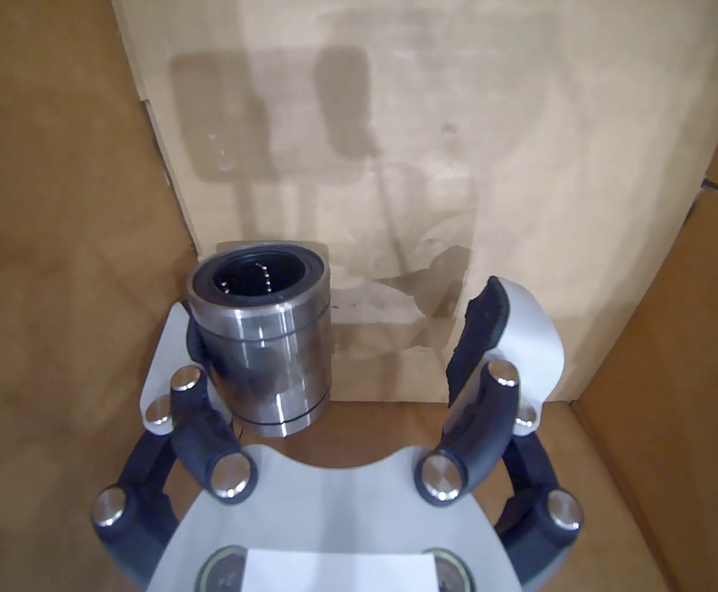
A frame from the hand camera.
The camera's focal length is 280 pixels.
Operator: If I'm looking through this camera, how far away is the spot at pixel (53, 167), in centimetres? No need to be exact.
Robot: 6 centimetres
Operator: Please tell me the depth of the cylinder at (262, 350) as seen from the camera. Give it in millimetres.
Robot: 89 millimetres
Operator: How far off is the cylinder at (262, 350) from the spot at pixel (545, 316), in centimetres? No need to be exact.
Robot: 9 centimetres
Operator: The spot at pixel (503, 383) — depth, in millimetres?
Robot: 76 millimetres
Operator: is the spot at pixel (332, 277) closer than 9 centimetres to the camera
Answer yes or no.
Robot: no
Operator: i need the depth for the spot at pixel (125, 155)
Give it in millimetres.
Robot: 84 millimetres
